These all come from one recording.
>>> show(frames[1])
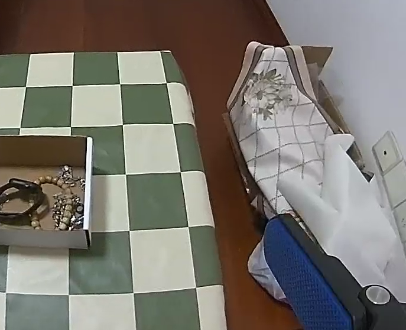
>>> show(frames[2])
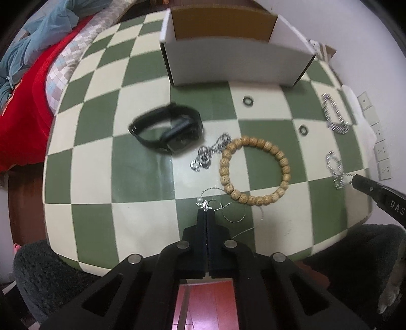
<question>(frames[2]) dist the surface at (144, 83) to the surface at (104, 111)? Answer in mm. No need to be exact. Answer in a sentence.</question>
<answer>A string stretched from the surface at (144, 83) to the surface at (104, 111) would measure 67 mm.</answer>
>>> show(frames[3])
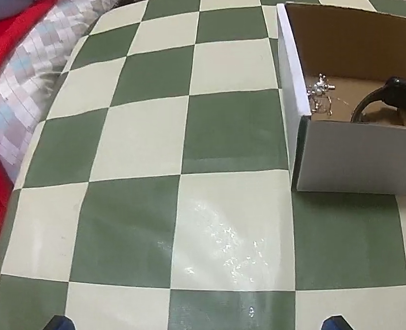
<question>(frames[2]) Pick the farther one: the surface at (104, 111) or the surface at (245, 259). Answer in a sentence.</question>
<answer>Of the surface at (104, 111) and the surface at (245, 259), the one with the larger depth is the surface at (104, 111).</answer>
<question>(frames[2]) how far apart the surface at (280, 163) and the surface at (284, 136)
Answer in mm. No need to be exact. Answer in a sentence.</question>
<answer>Taking depth into account, the surface at (280, 163) and the surface at (284, 136) are 37 mm apart.</answer>
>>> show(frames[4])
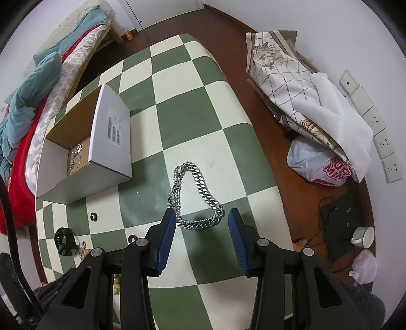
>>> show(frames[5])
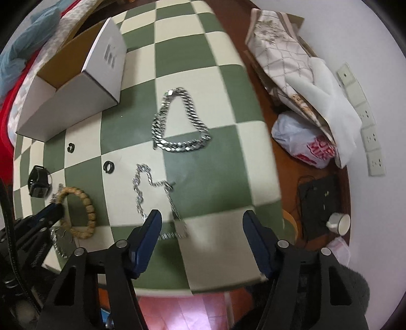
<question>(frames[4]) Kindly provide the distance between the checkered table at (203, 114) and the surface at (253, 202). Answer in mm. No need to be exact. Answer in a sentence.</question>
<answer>The distance from the checkered table at (203, 114) to the surface at (253, 202) is 121 mm.</answer>
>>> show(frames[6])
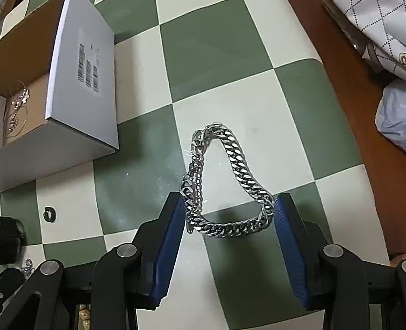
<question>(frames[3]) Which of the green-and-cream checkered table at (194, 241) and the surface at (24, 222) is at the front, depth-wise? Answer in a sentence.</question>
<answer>The green-and-cream checkered table at (194, 241) and the surface at (24, 222) differ in depth, and the closer of them is the green-and-cream checkered table at (194, 241).</answer>
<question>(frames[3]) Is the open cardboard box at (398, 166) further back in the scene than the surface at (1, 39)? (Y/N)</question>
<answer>N</answer>
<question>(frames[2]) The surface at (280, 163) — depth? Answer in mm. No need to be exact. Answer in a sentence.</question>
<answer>From the lens, the surface at (280, 163) is about 157 mm away.</answer>
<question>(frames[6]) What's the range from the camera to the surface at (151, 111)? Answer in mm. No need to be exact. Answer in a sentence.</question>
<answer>In camera coordinates, the surface at (151, 111) has a depth of 193 mm.</answer>
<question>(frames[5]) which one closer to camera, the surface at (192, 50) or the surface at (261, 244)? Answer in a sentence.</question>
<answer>In the comparison between the surface at (192, 50) and the surface at (261, 244), the closer to the camera is the surface at (261, 244).</answer>
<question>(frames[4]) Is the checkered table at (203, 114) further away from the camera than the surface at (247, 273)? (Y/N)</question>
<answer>Y</answer>
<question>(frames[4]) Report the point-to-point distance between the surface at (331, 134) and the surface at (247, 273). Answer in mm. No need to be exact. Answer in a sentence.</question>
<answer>Taking depth into account, the surface at (331, 134) and the surface at (247, 273) are 440 mm apart.</answer>
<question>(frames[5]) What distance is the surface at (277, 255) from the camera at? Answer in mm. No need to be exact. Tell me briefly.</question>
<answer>The camera depth at the surface at (277, 255) is 68 mm.</answer>
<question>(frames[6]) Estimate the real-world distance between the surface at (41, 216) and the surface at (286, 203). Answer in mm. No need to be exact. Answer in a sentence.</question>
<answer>A straight line from the surface at (41, 216) to the surface at (286, 203) would be 215 mm long.</answer>
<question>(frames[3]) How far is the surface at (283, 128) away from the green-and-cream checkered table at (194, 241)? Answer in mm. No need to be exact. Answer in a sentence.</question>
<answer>The Euclidean distance from the surface at (283, 128) to the green-and-cream checkered table at (194, 241) measures 107 mm.</answer>
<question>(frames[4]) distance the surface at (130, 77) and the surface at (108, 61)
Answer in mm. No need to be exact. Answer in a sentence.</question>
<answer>Going straight from the surface at (130, 77) to the surface at (108, 61) covers 1692 mm.</answer>
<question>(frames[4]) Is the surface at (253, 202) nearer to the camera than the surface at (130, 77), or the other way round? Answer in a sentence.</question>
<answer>Of the two, the surface at (130, 77) and the surface at (253, 202), the one nearest the camera is the surface at (253, 202).</answer>
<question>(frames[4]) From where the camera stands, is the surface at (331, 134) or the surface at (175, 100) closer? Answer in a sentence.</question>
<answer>For the surface at (331, 134) versus the surface at (175, 100), closer to the camera is the surface at (175, 100).</answer>
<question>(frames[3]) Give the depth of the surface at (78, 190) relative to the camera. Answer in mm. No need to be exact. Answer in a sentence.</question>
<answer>The camera is separated from the surface at (78, 190) by 223 mm.</answer>
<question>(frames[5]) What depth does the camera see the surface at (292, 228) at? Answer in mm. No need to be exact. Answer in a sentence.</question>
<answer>The distance between the lens and the surface at (292, 228) is 234 mm.</answer>
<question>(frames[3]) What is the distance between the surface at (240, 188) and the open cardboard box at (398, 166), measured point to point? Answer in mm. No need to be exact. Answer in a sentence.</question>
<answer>A string stretched from the surface at (240, 188) to the open cardboard box at (398, 166) would measure 104 mm.</answer>
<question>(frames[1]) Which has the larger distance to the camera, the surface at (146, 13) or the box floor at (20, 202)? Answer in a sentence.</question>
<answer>Between the surface at (146, 13) and the box floor at (20, 202), the more distant from the lens is the surface at (146, 13).</answer>
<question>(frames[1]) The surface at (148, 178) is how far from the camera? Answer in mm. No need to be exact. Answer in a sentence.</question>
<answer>The camera sees the surface at (148, 178) at a depth of 495 mm.</answer>
